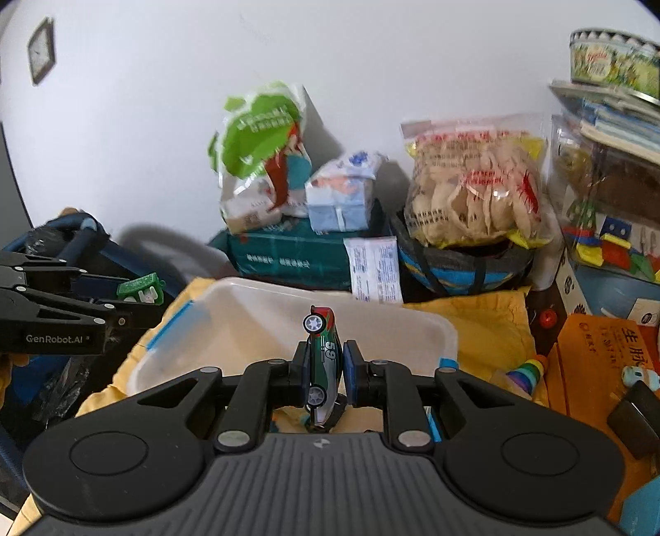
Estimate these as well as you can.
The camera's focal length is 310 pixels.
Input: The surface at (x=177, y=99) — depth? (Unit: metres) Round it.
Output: 0.64 m, roughly.
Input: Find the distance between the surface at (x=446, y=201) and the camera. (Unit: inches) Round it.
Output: It's 16 in away.
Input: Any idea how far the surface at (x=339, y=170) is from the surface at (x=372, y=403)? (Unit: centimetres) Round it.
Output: Approximately 46 cm.
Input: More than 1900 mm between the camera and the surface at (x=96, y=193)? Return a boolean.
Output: False
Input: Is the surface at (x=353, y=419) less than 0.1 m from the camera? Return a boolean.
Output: False
